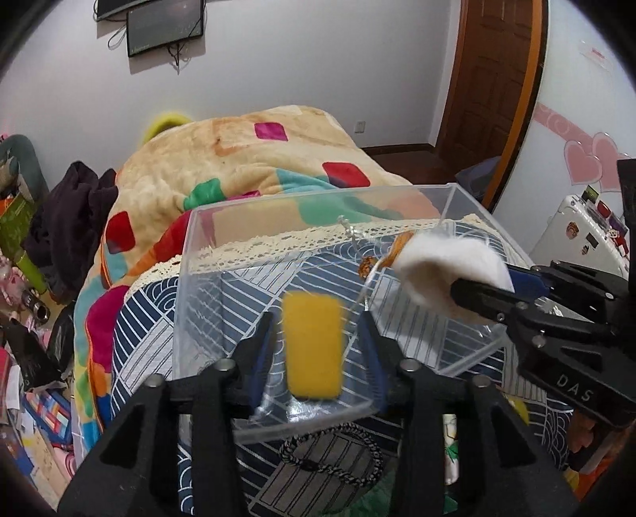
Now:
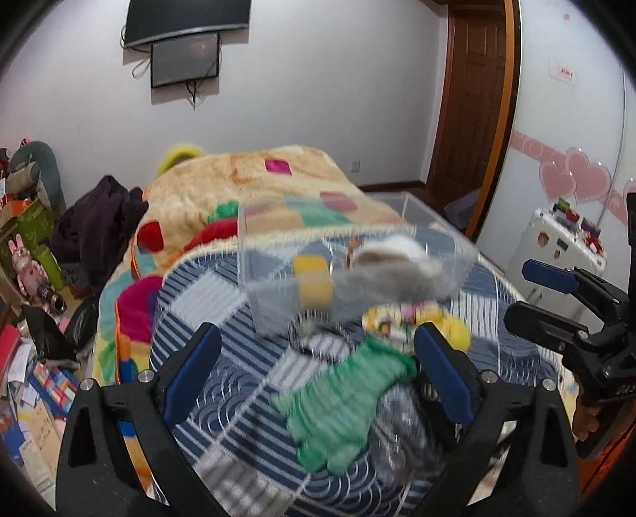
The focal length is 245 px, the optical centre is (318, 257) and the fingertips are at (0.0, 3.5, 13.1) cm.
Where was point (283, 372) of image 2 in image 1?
[277, 489]
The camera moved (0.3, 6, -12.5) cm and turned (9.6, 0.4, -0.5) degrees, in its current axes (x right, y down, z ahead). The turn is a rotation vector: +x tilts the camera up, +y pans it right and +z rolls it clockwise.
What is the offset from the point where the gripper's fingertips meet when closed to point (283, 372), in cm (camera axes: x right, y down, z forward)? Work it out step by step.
In image 1: (277, 489)
Lens distortion: too large to triangulate
Depth ≈ 19.8 cm
Right of the camera ≈ -3.1 cm
Down from the camera ≈ 10.2 cm
Offset = (right, down, depth) − fingertips = (-3.1, 10.2, 19.8) − (0.0, 3.5, 13.1) = (-3.1, 6.7, 6.7) cm
Would closing now pinch that exact spot? no
